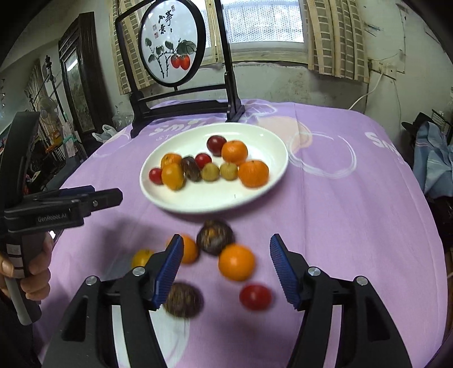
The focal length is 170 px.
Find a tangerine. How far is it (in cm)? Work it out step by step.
Position in the image: (236, 261)
Edge pixels: (218, 260), (256, 265)
Size in pixels = √((256 - 218)² + (265 - 260)²) = 38 px
Physical size ≈ 3.7 cm
Distance from the camera = focal length × physical size / size in pixels = 170 × 3.7 / 38 = 16.6 cm
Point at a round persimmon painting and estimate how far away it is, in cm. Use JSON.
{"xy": [172, 47], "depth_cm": 32.2}
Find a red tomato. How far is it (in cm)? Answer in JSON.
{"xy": [255, 297], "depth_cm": 13.4}
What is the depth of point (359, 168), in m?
0.24
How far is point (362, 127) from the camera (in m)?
0.33
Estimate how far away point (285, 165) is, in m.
0.24
